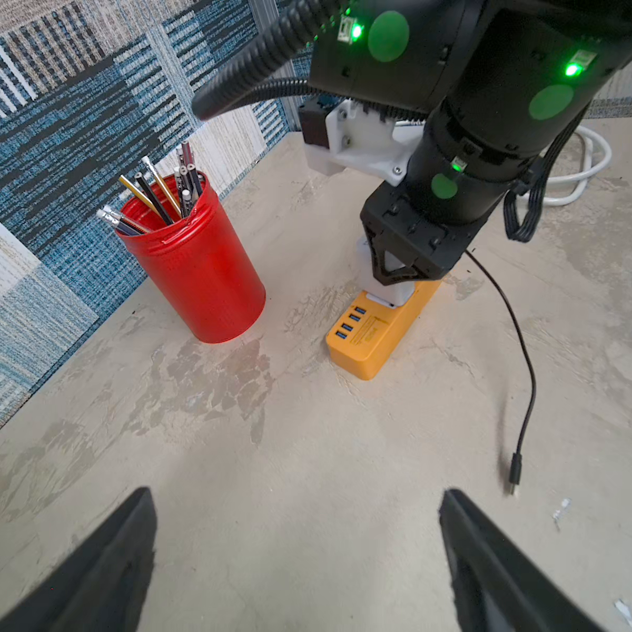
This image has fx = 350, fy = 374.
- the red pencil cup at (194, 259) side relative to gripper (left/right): left
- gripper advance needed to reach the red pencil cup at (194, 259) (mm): 266
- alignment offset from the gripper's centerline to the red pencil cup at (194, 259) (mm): 106 left / 30 down
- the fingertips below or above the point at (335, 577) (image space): above
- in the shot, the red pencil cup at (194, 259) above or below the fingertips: above
